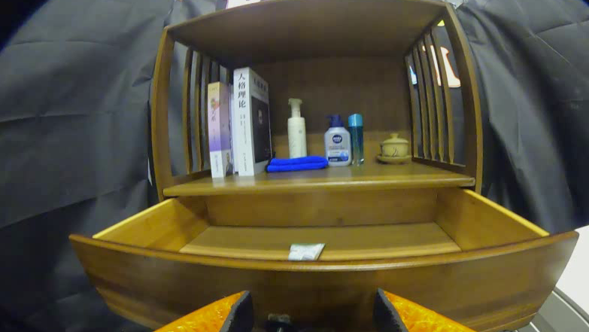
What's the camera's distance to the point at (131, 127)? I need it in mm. around 828 mm
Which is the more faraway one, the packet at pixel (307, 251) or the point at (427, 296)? the packet at pixel (307, 251)
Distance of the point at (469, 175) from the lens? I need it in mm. around 315 mm
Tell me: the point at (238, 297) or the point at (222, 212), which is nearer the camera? the point at (238, 297)
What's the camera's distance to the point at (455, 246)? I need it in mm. around 312 mm
